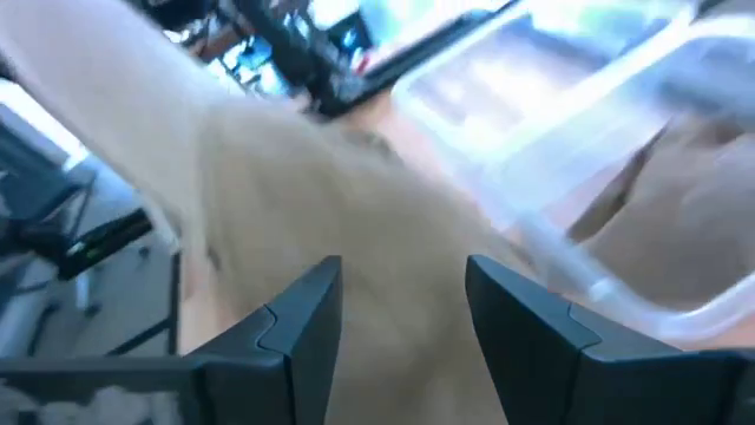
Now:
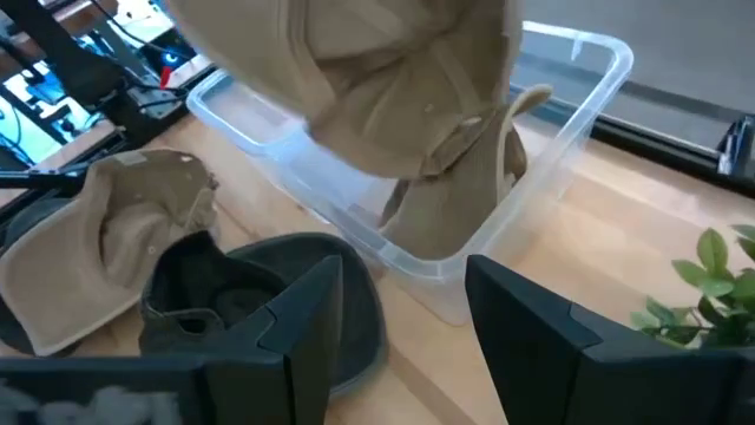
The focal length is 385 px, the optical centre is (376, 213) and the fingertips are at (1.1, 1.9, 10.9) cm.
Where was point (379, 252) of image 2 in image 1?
[591, 286]
